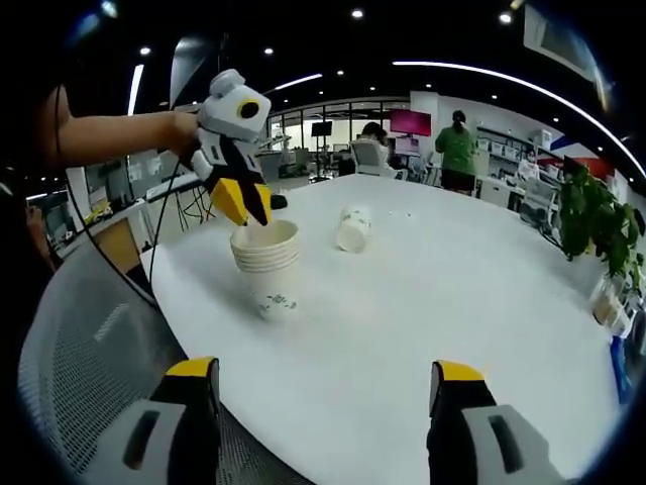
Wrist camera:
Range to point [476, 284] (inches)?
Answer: 11.7 inches.
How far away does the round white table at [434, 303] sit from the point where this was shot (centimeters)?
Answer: 26.8 centimeters.
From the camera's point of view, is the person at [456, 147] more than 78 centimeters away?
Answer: Yes.
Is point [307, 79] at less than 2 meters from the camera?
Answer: No.
